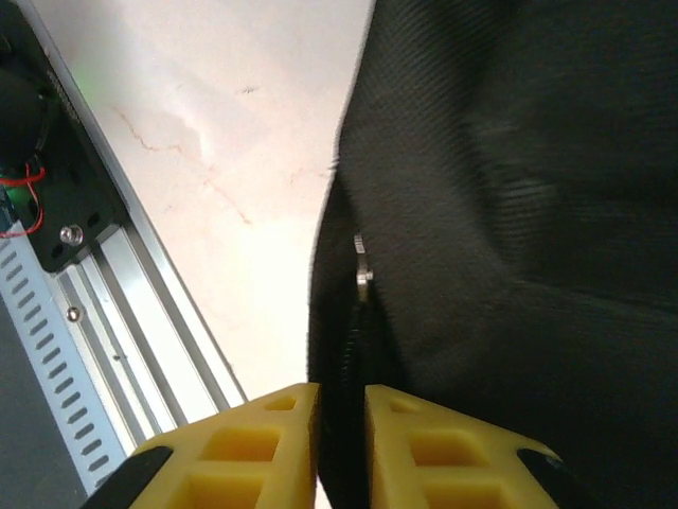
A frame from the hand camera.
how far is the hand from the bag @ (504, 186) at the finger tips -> 0.058 m
